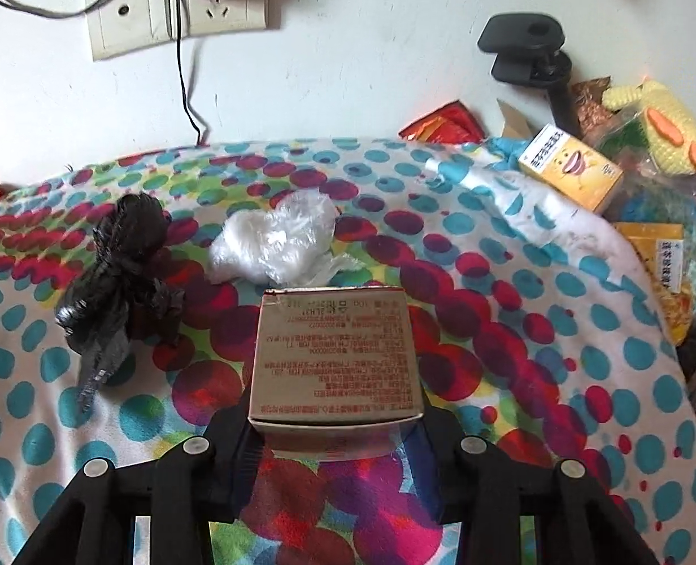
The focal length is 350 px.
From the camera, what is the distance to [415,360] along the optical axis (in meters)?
0.09

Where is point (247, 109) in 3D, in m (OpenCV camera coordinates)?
(-0.094, -0.167, 0.295)

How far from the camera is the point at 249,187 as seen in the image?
260 mm

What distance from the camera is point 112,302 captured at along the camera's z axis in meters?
0.14

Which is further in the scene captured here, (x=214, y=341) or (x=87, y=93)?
(x=87, y=93)

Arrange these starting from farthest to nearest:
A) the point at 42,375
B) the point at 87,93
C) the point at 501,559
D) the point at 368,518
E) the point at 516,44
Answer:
the point at 87,93 > the point at 516,44 > the point at 42,375 > the point at 368,518 > the point at 501,559

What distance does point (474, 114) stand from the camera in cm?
33.0

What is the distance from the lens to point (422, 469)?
0.260 ft

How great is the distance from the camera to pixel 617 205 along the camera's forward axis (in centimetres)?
24.6

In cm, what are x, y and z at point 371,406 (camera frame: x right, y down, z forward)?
(0.6, 3.1, 8.4)

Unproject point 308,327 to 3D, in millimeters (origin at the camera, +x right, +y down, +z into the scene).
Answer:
(-11, 13, 97)

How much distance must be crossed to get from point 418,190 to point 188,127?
229 mm

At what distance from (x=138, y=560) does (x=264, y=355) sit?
110mm

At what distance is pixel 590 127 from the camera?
0.900 ft

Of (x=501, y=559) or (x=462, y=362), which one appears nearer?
(x=501, y=559)

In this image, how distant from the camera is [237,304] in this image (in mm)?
181

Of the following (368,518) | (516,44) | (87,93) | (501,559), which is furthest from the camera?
(87,93)

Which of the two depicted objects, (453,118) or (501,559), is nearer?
(501,559)

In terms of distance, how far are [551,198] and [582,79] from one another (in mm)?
235

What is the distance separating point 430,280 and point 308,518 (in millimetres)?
144

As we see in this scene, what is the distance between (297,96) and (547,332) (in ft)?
0.94

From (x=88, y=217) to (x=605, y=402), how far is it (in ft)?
1.28

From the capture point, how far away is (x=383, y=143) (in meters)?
0.32
